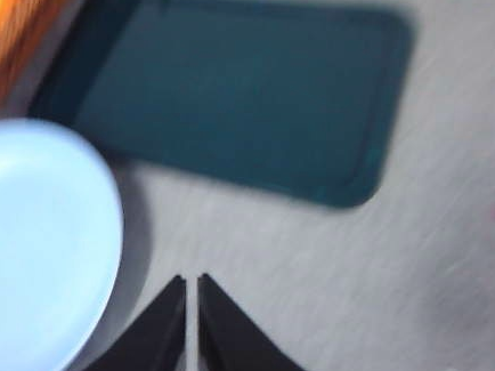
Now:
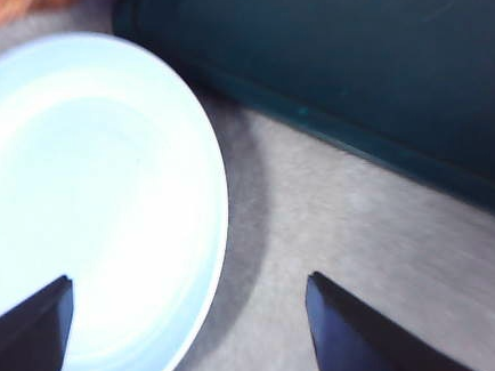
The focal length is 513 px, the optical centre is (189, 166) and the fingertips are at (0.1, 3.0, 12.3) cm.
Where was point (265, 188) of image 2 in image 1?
[147, 211]
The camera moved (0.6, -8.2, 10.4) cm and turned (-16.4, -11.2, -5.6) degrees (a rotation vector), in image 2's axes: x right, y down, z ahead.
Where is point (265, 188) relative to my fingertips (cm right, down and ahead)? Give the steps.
In image 1: (147, 211)
Lens distortion: small
Corrected for the turn = (147, 211) rotated by (16.4, 11.2, 5.6) degrees = (251, 63)
Shift in y = 63 - 188 = -125 px
Pixels from centre = 63 - 166 = -103 px
Depth = (focal length * move down - pixels from centre * move ahead) / shift = (513 * (-8.2) - (-103) * 10.4) / (-125) = (-4206.6 - (-1071.2)) / (-125) = -3135.4 / (-125) = 25.1 cm
Right of the camera = (x - centre x) * depth / focal length = (265 - 189) * 25.1 / 513 = 3.7 cm
Down from the camera = (y - centre y) * depth / focal length = (188 - 166) * 25.1 / 513 = 1.1 cm
From the fingertips = (right, down, depth) - fingertips = (3.7, 1.1, 25.1) - (0.1, 3.0, 12.3) = (3.6, -1.9, 12.8) cm
Between the fingers? no
